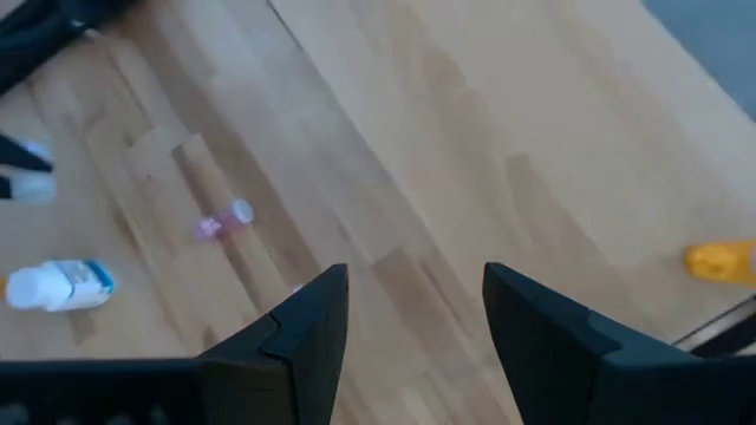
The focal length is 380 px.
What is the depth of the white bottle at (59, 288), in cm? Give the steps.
Actual span ≈ 5.1 cm
Opposite edges: (58, 261), (60, 310)
Apparent span = √((60 - 58)² + (310 - 261)²) = 49 px
Depth = focal length × actual span / apparent span = 380 × 5.1 / 49 = 39.6 cm
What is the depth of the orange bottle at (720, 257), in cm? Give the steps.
Actual span ≈ 2.1 cm
Opposite edges: (720, 242), (720, 281)
Apparent span = 281 - 242 = 39 px
Depth = focal length × actual span / apparent span = 380 × 2.1 / 39 = 20.5 cm
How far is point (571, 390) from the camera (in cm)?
6.6
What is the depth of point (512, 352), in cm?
8.8
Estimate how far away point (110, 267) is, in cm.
44.8
